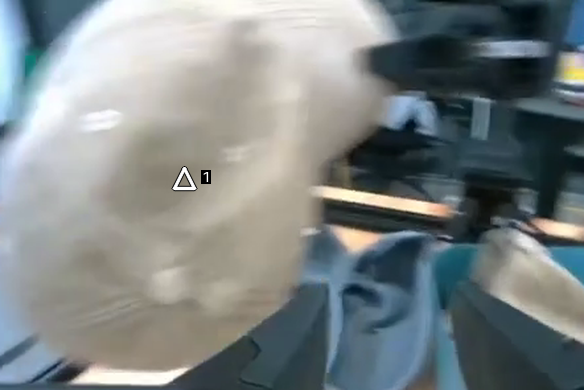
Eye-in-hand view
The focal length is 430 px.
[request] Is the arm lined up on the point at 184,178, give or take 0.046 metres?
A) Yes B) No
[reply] B) No
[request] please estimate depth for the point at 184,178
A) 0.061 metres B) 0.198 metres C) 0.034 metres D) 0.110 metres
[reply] B) 0.198 metres
